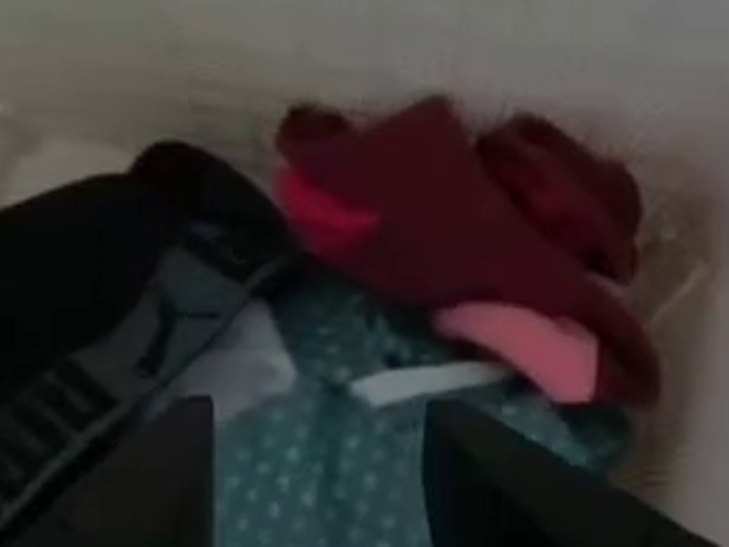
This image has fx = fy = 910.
Judging by eye, pixel column 245, row 315 is 260 mm from the camera.
Measured from the camera, pixel column 318, row 60 is 270 mm away.
The picture puts pixel column 99, row 141 at a depth of 360 mm.
Pixel column 674, row 410 lies at roughly 300 mm from the camera.
Pixel column 447, row 77 sits 265 mm from the camera.
